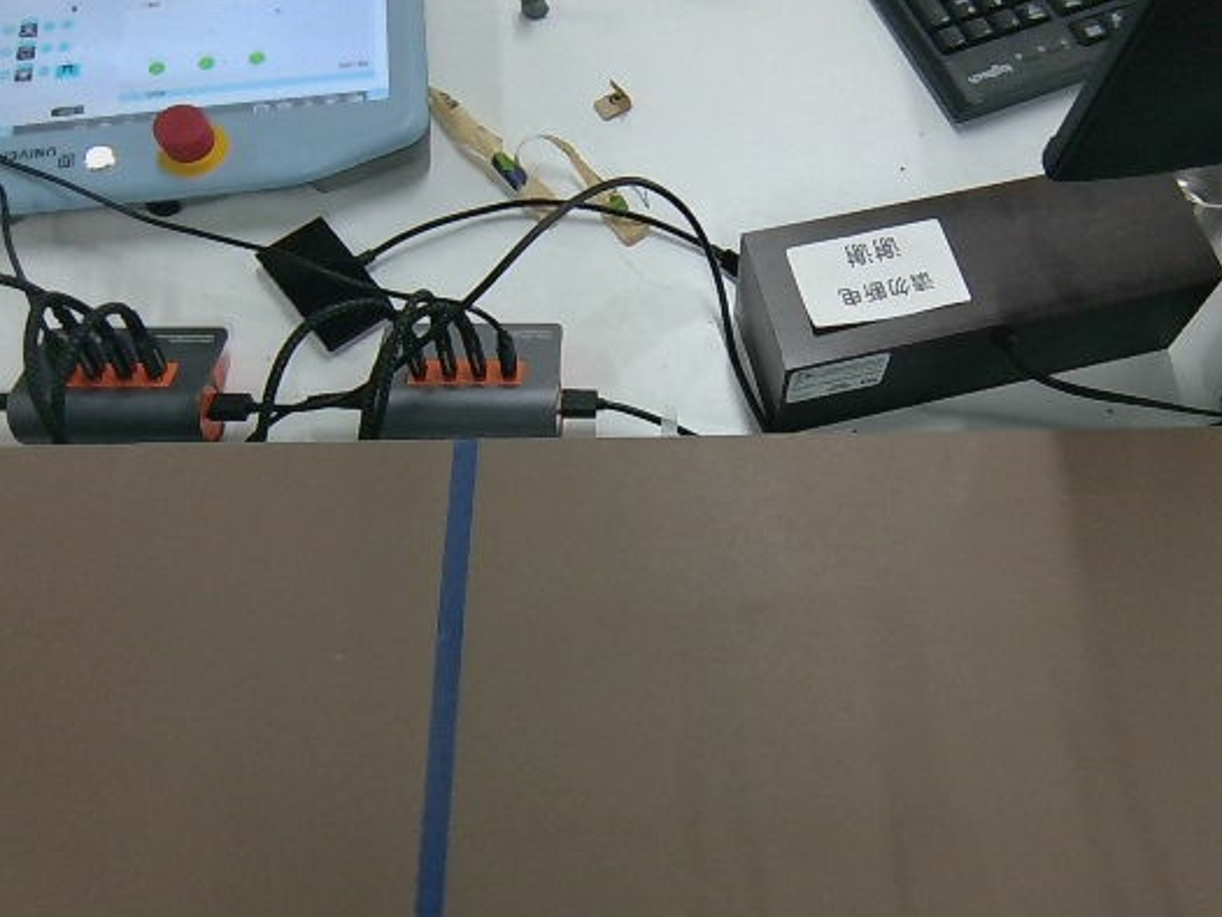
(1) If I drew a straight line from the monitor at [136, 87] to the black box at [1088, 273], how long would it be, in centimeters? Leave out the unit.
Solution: 53
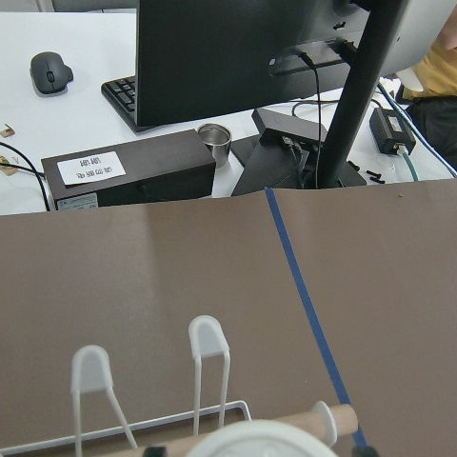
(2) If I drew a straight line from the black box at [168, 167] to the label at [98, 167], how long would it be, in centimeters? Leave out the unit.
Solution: 9
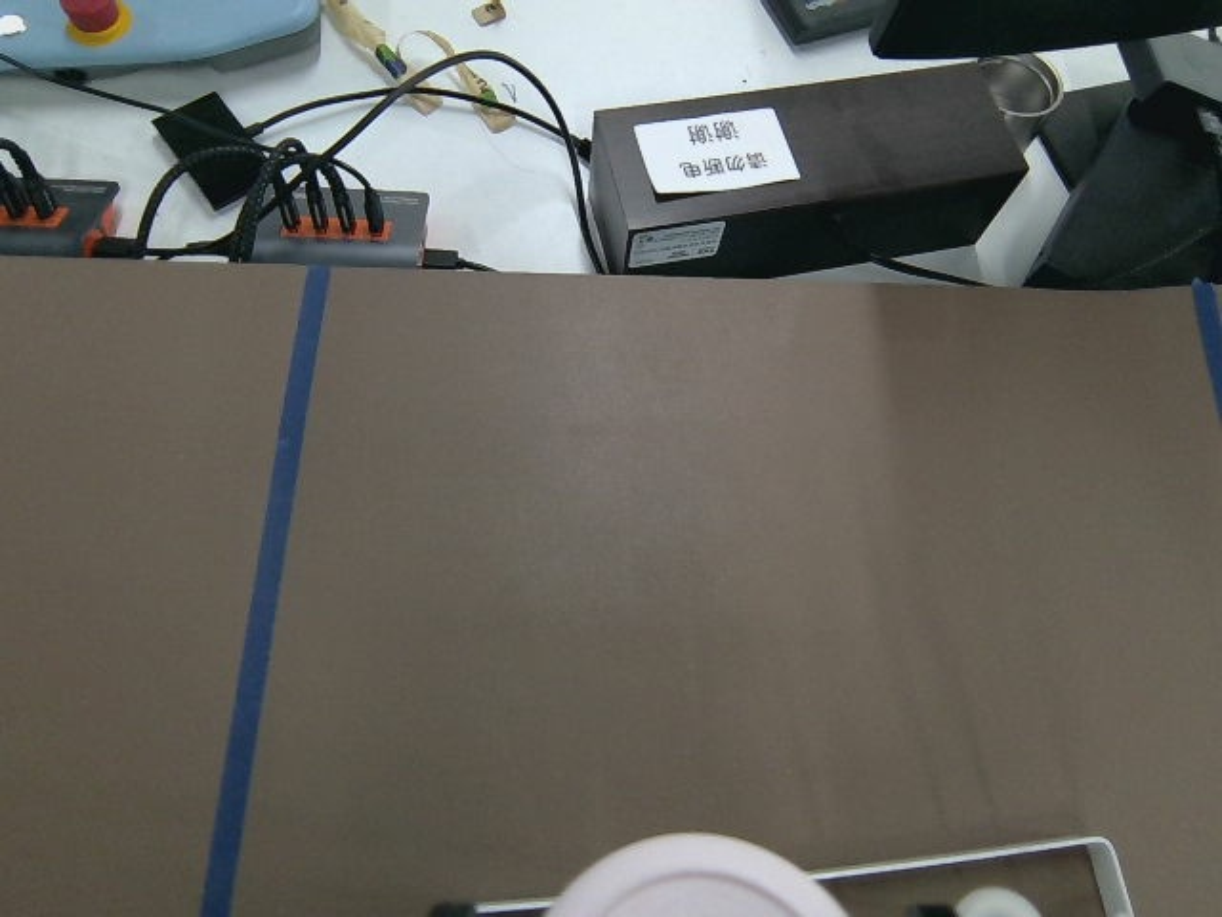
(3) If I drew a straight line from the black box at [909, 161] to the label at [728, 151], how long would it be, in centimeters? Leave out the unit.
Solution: 10
